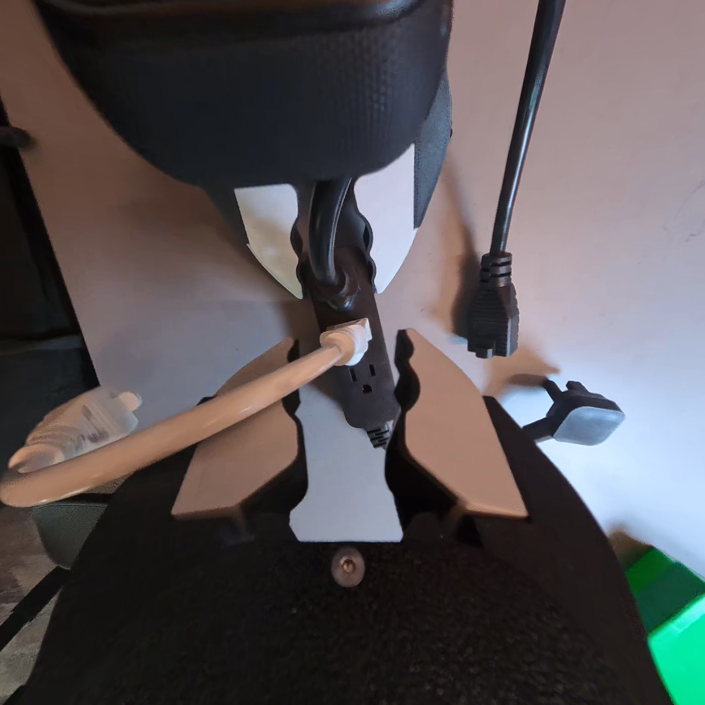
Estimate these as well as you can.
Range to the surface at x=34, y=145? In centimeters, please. ~17.9 centimeters
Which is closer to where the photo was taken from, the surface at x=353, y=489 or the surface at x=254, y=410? the surface at x=254, y=410
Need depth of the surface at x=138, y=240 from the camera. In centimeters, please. ~19.4 centimeters
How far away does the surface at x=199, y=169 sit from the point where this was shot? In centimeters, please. ~4.4 centimeters
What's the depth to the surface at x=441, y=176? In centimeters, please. ~18.5 centimeters
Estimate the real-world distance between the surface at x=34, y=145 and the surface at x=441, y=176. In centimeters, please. ~24.8 centimeters
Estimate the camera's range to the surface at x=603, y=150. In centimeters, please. ~18.1 centimeters
